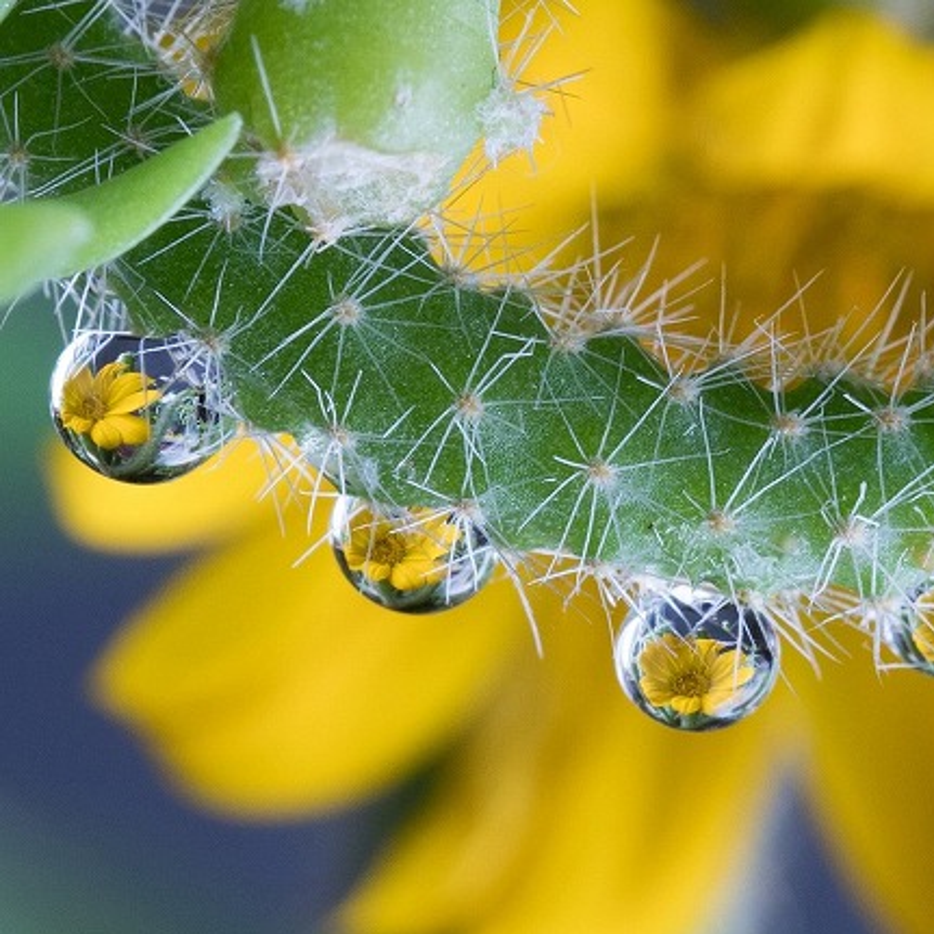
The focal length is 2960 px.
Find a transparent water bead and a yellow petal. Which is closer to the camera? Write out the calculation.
Transparent water bead: at (137, 406), depth ≈ 6.0 cm
Yellow petal: at (300, 679), depth ≈ 10.2 cm
Depths: 6.0 < 10.2
Answer: transparent water bead
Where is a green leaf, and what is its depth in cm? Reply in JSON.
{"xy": [150, 191], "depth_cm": 5.2}
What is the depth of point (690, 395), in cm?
6.2
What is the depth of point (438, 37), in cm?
5.5
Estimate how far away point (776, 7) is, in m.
0.094
